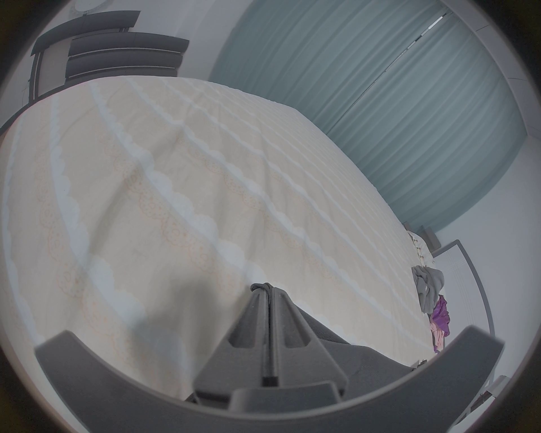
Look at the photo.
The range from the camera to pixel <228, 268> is 10.5 centimetres.
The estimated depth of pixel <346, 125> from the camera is 110.1 centimetres.
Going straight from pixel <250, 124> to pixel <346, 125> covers 127.5 centimetres.
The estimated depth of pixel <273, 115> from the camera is 43.8 centimetres.
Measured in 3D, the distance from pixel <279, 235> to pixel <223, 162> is 10.8 centimetres.
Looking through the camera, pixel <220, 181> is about 14.7 centimetres away.
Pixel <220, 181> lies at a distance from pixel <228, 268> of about 8.9 centimetres.
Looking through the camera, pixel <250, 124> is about 27.8 centimetres away.
